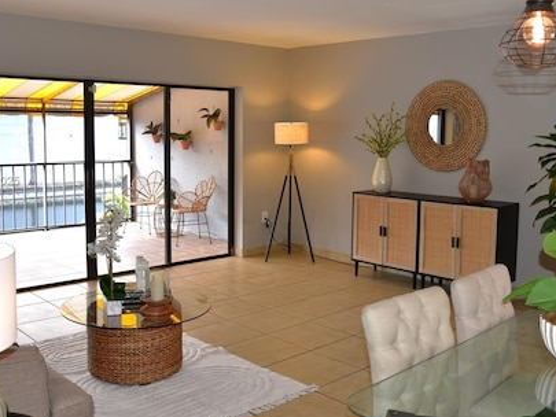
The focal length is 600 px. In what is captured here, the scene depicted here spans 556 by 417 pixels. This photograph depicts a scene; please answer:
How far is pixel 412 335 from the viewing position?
2449mm

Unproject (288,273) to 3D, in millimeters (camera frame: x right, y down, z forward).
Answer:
(124, 728, 6769)

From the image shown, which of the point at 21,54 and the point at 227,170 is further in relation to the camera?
the point at 227,170

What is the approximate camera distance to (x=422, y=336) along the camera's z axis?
2.50 metres

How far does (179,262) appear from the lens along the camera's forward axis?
7135 millimetres

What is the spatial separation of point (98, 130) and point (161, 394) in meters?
3.58

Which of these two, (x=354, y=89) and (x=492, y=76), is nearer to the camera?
(x=492, y=76)

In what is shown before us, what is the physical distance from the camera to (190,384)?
12.8 feet

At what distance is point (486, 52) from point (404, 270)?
7.65 ft

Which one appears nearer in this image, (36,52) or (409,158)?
(36,52)

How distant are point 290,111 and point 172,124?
1665 mm

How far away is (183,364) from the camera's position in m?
4.20

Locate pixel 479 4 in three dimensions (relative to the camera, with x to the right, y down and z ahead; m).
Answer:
(1.63, -1.65, 4.78)

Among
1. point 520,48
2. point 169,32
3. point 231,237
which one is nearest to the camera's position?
point 520,48

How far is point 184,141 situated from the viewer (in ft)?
23.8

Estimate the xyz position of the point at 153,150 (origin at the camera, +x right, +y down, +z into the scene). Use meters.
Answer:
(-1.47, -0.69, 7.07)

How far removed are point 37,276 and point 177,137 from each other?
7.23 ft

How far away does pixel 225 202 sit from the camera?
7588mm

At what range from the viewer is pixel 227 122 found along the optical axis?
24.4 feet

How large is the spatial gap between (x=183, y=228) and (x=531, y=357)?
223 inches

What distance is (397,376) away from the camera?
7.43ft

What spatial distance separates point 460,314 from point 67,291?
4307 mm

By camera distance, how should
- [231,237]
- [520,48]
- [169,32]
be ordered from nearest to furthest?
[520,48]
[169,32]
[231,237]
